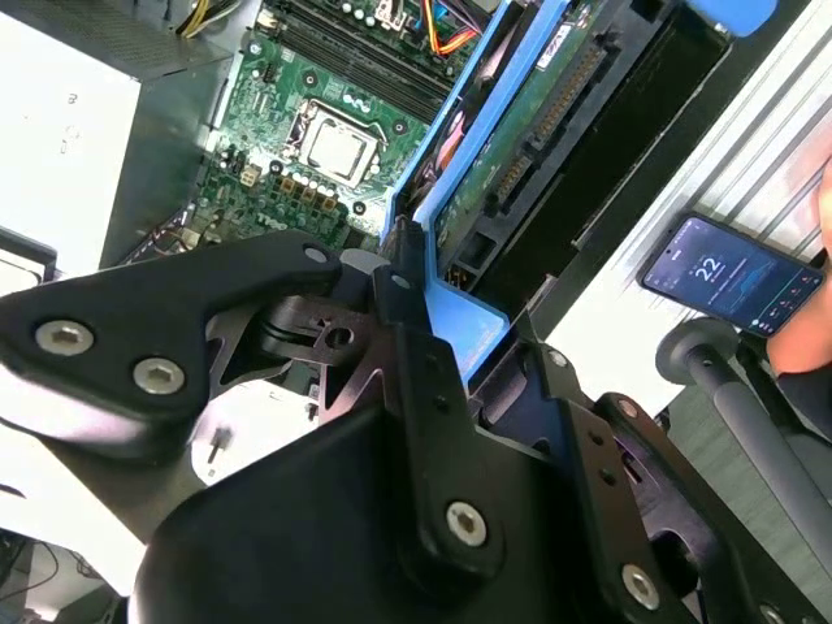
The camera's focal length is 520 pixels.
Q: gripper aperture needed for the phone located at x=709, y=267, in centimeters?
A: 8.1 centimeters
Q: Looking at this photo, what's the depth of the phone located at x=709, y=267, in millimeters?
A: 461 millimeters
